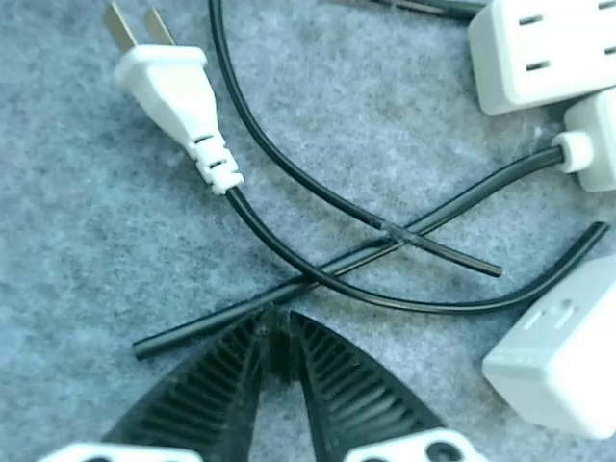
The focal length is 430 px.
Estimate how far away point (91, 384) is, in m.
0.112
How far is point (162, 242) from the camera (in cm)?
11.7
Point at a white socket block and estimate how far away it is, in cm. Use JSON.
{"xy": [551, 368], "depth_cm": 9.5}
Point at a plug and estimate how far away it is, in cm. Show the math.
Location: (164, 74)
Edge pixels: (149, 117), (203, 69)
Size in the image = sqrt((203 - 149)**2 + (117 - 69)**2) = 72 px
Real size ~ 1.9 cm
Distance = focal length * real size / size in the image = 430 * 1.9 / 72 = 11.3 cm
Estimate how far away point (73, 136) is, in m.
0.118
